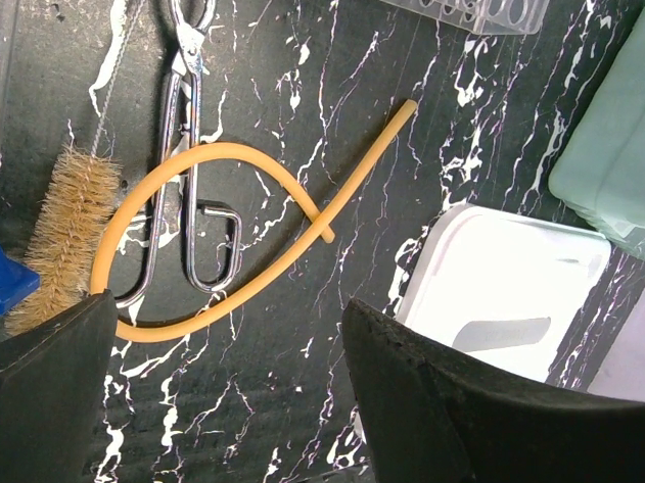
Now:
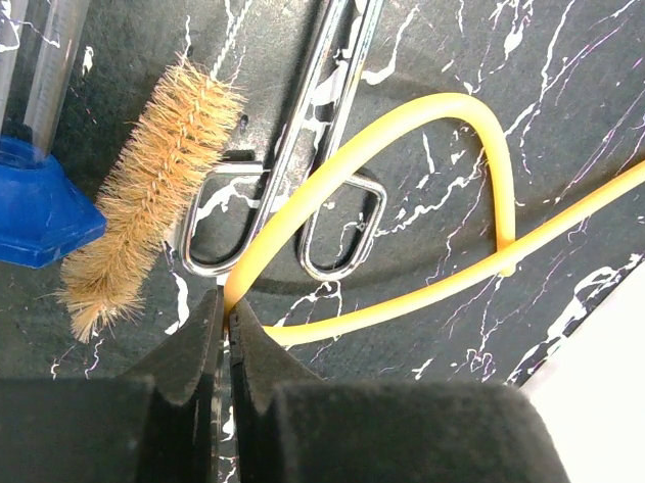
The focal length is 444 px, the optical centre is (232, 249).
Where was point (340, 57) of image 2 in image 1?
[183, 129]
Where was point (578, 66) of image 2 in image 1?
[341, 110]
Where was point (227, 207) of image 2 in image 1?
[125, 251]
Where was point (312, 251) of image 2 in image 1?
[197, 271]
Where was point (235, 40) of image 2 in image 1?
[105, 129]
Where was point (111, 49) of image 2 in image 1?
[15, 150]
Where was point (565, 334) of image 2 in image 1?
[401, 294]
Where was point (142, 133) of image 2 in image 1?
[51, 206]
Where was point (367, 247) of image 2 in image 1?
[237, 260]
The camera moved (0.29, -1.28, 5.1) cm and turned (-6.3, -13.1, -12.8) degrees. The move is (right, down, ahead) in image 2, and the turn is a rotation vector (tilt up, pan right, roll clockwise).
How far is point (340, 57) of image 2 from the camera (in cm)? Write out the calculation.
Same point in image 1: (183, 129)
Lens distortion: small
Corrected for the turn = (183, 129) rotated by (6.3, 13.1, 12.8) degrees = (319, 77)
Disparity in x = 319 - 340 = -21 px
Pixels from centre = 319 - 232 = 87 px
Depth = (focal length * move right - pixels from centre * move ahead) / disparity = (444 * 0.29 - 87 * 5.1) / (-21) = (128.76 - 443.7) / (-21) = -314.94 / (-21) = 15.0 cm
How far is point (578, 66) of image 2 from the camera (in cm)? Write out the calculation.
Same point in image 1: (341, 110)
Lens distortion: small
Corrected for the turn = (341, 110) rotated by (6.3, 13.1, 12.8) degrees = (503, 82)
Disparity in x = 503 - 578 = -75 px
Pixels from centre = 503 - 232 = 271 px
Depth = (focal length * move right - pixels from centre * move ahead) / disparity = (444 * 0.29 - 271 * 5.1) / (-75) = (128.76 - 1382.1) / (-75) = -1253.34 / (-75) = 16.7 cm
